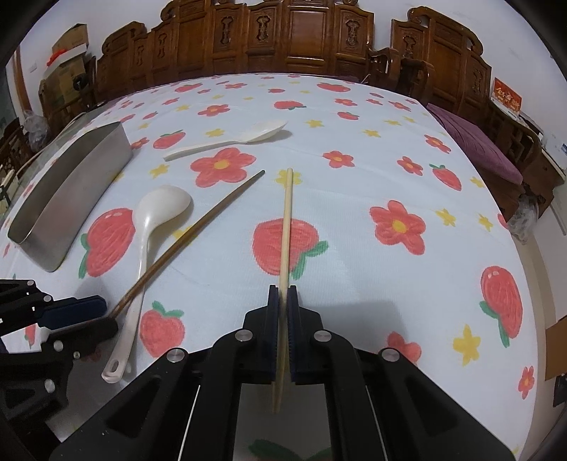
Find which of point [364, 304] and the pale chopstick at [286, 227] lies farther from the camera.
the pale chopstick at [286, 227]

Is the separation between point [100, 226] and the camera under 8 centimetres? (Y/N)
N

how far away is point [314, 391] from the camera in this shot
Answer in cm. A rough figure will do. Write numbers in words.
ten centimetres

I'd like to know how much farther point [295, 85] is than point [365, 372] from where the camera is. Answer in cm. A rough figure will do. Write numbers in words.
thirty-four centimetres

